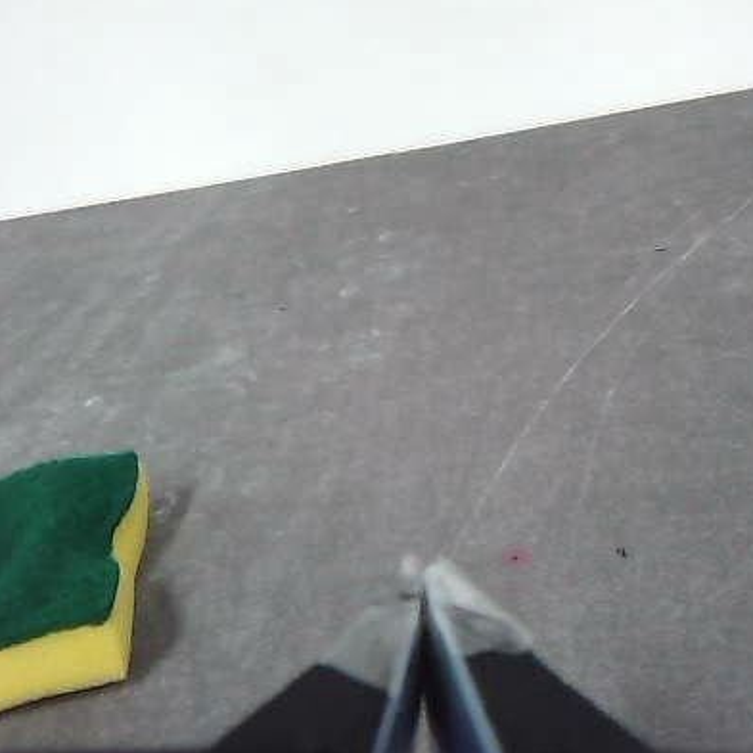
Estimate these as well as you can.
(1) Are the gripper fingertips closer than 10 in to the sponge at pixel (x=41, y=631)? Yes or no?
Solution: Yes
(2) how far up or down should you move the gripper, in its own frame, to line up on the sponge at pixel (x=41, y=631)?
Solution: Down by 3.6 in
